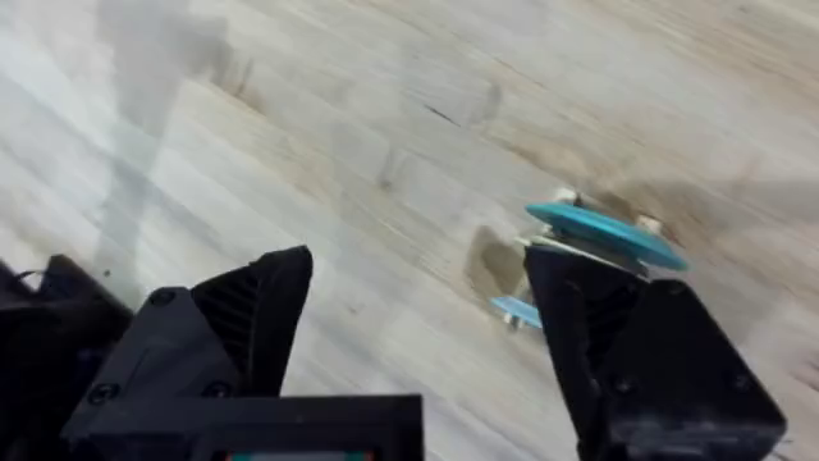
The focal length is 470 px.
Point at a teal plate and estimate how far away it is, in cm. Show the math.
Pixel: (586, 224)
Endpoints: (535, 205), (685, 261)
Size in the image = sqrt((685 - 535)^2 + (261 - 205)^2) = 160 px
Physical size ≈ 9.7 cm
Distance = focal length * physical size / size in the image = 470 * 9.7 / 160 = 28.5 cm
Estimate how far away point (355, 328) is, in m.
0.471
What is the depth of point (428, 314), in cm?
44.5
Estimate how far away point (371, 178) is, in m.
0.458
